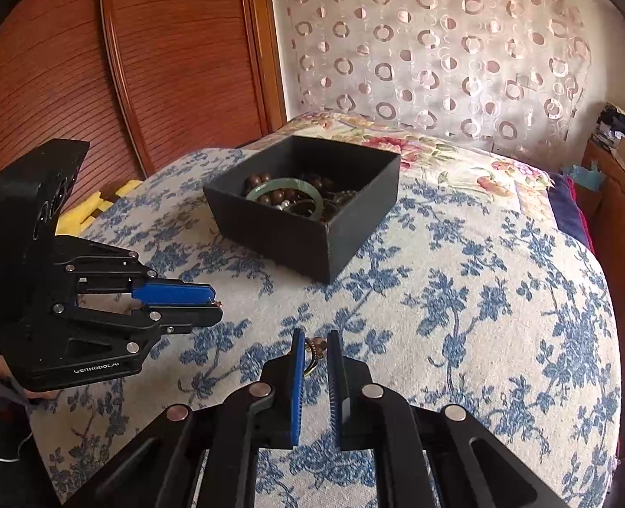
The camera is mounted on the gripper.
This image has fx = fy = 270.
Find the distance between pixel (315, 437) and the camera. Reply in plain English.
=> Approximately 11.9cm.
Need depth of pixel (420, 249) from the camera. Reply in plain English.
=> Somewhere near 21.3cm.
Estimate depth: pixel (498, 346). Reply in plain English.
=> Close to 14.0cm.
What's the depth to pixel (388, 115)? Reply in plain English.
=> About 181.8cm from the camera.
